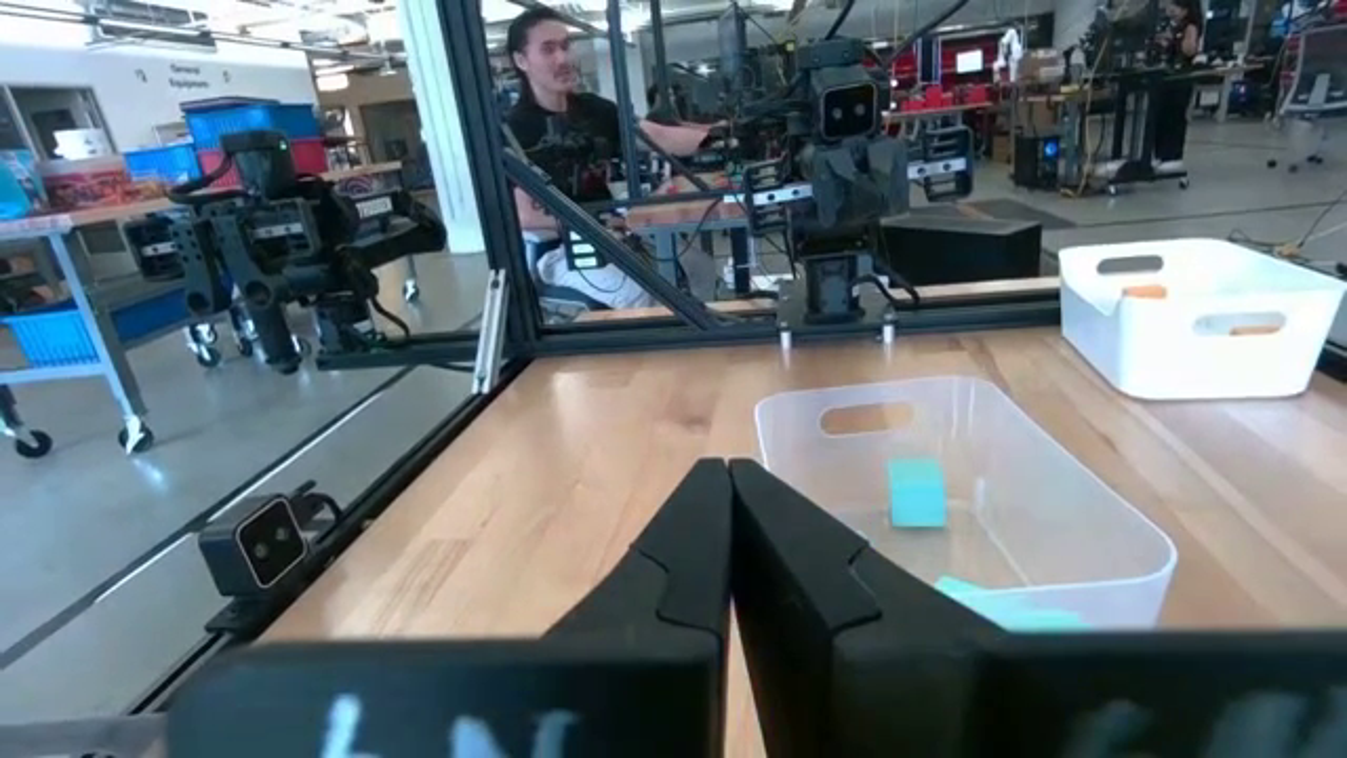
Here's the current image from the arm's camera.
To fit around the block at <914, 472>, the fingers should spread 0.030 m.
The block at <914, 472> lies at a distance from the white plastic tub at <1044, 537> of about 0.082 m.
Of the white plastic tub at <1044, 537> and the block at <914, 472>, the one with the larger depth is the block.
